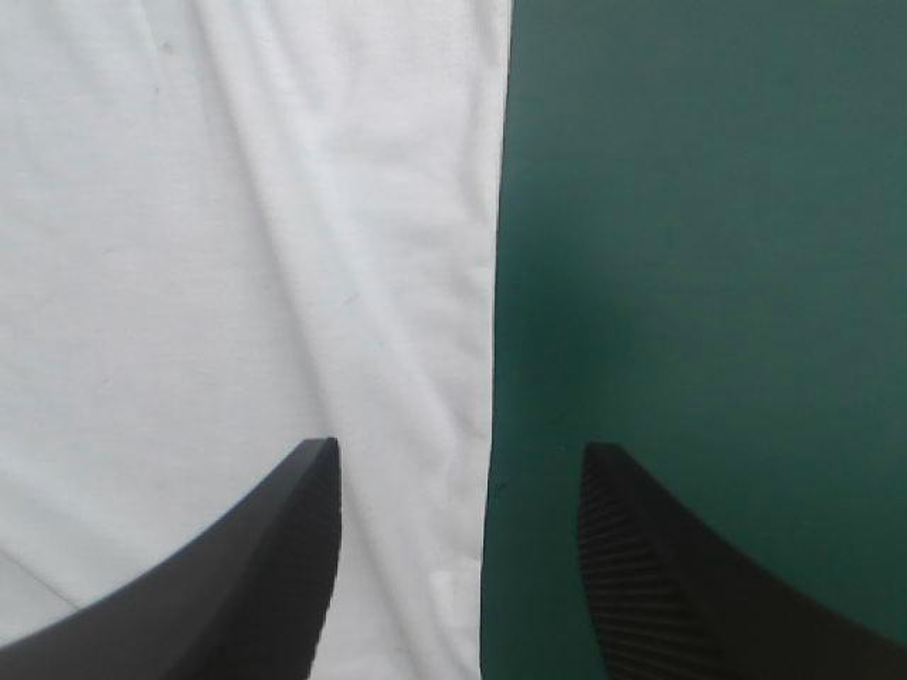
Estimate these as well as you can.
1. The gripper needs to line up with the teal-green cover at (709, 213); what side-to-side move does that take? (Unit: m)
0.083m right.
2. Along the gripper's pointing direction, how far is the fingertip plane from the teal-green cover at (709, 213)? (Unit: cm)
12.6cm in the pointing direction.
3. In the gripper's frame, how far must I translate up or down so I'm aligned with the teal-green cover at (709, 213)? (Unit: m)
It's 0.020m up in the gripper's frame.
